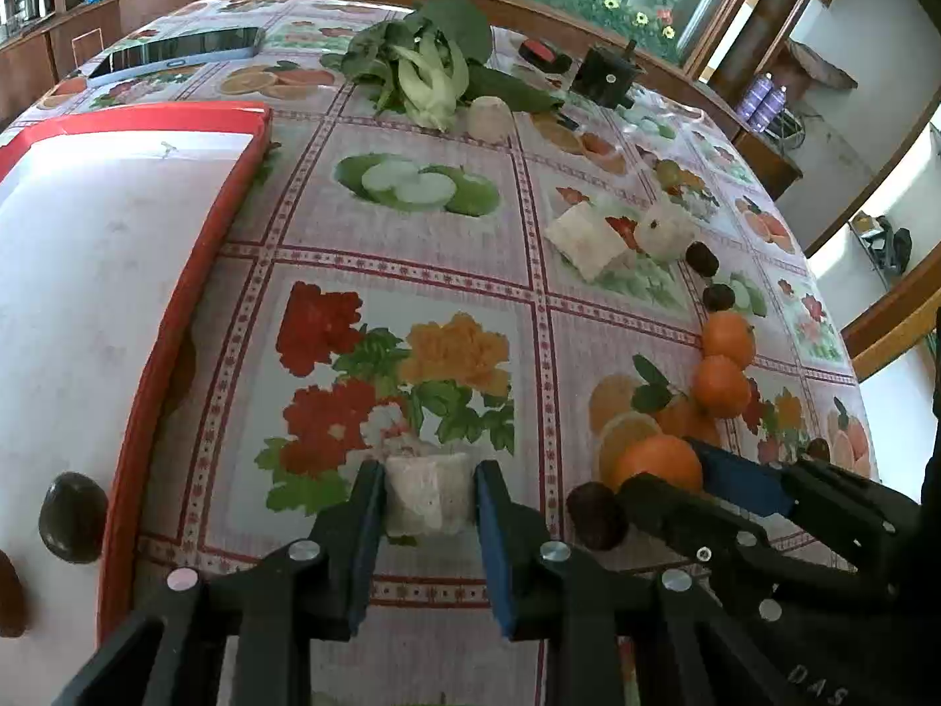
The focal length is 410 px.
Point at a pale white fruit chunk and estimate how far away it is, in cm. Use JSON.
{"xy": [427, 491], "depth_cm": 10.8}
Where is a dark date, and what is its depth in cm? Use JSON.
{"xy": [597, 515], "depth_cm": 12.6}
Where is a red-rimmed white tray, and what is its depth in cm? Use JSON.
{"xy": [174, 332], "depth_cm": 11.2}
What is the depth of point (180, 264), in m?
0.145
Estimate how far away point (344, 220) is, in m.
0.176
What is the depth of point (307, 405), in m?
0.134
